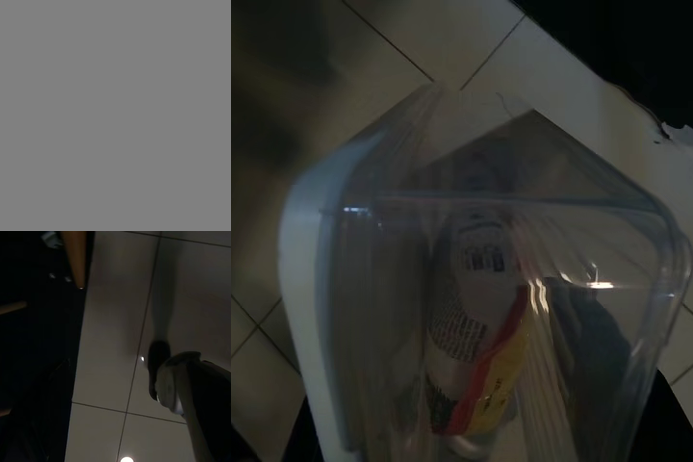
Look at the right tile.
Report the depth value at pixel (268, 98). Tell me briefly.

Close to 83.0 cm.

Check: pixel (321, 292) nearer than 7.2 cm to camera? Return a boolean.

false

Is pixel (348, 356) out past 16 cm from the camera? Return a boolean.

false

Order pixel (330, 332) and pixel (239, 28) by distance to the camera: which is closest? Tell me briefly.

Pixel (330, 332) is nearer.

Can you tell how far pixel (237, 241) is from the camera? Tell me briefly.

Depth: 83.0 cm.

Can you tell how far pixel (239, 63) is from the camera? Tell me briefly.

Estimated at 83.9 cm.

